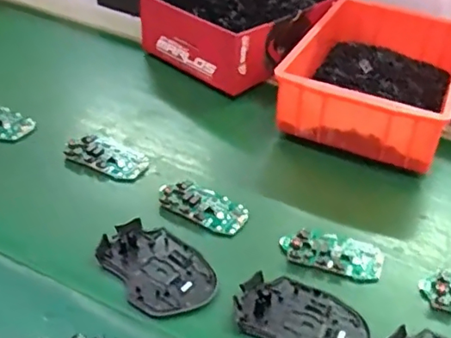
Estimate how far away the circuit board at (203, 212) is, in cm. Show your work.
Edges: (160, 186), (243, 226)
Real size ≈ 9.5 cm
Apparent size = √((243 − 160)² + (226 − 186)²) = 92 px
Focal length ≈ 550 px
Distance = focal length × real size / apparent size = 550 × 9.5 / 92 = 56.8 cm
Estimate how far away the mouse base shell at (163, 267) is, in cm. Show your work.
Edges: (123, 223), (191, 311)
Real size ≈ 10.2 cm
Apparent size = √((191 − 123)² + (311 − 223)²) = 111 px
Distance = focal length × real size / apparent size = 550 × 10.2 / 111 = 50.5 cm
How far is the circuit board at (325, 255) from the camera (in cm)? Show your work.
Edges: (279, 238), (382, 268)
Real size ≈ 10.4 cm
Apparent size = √((382 − 279)² + (268 − 238)²) = 107 px
Distance = focal length × real size / apparent size = 550 × 10.4 / 107 = 53.5 cm
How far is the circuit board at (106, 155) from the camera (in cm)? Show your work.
Edges: (68, 140), (144, 173)
Real size ≈ 9.3 cm
Apparent size = √((144 − 68)² + (173 − 140)²) = 83 px
Distance = focal length × real size / apparent size = 550 × 9.3 / 83 = 61.6 cm
